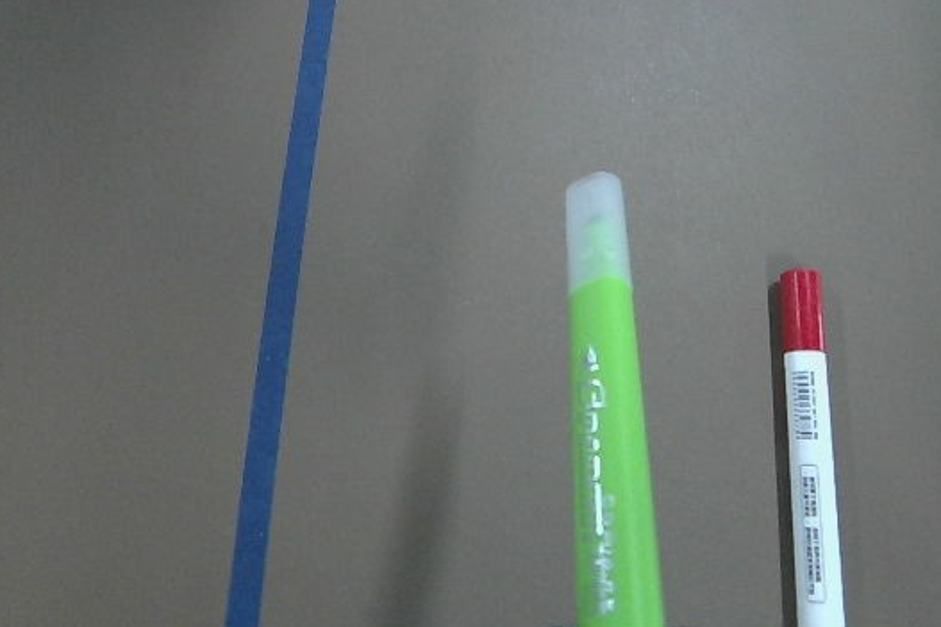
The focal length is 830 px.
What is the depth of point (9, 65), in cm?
29.8
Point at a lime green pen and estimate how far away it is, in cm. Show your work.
Pixel: (616, 536)
Edges: (571, 419), (643, 416)
Span in pixels = sqrt((643 - 571)^2 + (419 - 416)^2) = 72 px
Real span: about 1.5 cm
Distance = focal length * real span / span in pixels = 830 * 1.5 / 72 = 17.3 cm
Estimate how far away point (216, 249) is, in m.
0.292
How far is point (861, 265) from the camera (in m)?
0.333
